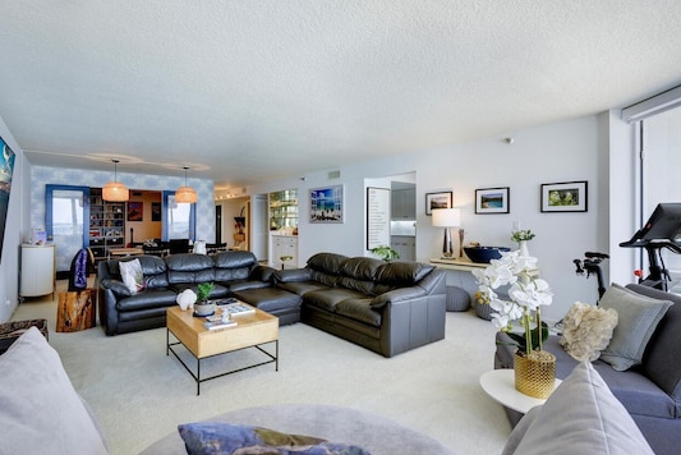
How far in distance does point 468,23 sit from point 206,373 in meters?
3.17

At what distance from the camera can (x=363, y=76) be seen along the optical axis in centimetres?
293

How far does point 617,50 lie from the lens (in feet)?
8.79

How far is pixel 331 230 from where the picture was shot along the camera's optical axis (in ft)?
24.2

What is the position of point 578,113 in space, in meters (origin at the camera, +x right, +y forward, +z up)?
(2.59, 4.08, 1.25)

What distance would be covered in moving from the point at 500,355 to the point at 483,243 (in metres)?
2.81

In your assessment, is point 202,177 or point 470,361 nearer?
point 470,361

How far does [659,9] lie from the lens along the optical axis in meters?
2.22

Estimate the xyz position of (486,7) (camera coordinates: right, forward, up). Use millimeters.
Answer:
(812, 2084, 1244)

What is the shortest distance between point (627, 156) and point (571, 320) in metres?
2.99

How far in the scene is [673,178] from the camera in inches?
160

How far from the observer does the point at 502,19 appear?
7.27 ft

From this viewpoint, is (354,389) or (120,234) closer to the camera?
(354,389)

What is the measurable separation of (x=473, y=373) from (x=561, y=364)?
2.94 feet

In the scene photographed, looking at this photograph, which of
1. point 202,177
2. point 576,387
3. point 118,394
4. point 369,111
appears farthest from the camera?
point 202,177

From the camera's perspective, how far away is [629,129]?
13.1 ft

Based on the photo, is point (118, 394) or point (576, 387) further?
point (118, 394)

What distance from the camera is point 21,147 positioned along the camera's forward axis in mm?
5060

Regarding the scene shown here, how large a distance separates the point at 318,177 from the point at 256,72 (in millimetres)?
4932

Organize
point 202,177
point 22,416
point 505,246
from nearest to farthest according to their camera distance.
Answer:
point 22,416 < point 505,246 < point 202,177

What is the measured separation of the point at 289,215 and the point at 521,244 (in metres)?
6.14

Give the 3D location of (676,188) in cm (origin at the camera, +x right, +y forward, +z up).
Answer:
(360, 404, 41)

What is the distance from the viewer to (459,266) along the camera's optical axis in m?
4.78
